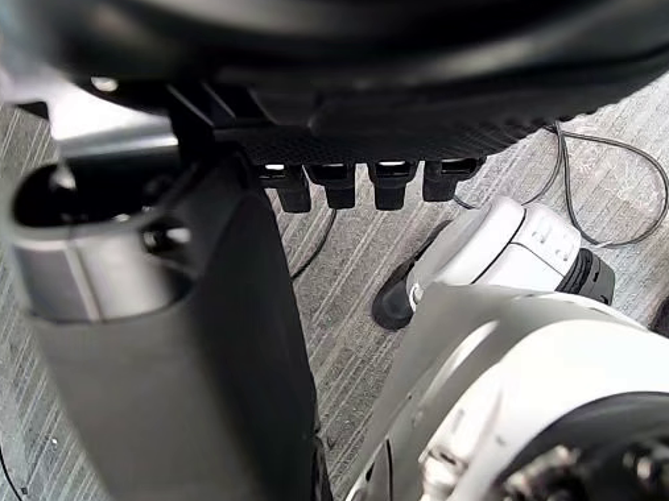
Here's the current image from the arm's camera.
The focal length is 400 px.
From where the picture was taken, point (486,417) is about 8.8 centimetres away.
The depth at point (585,499) is 6.1 centimetres.
Point (319,294) lies at a distance from point (620,248) of about 44.7 centimetres.
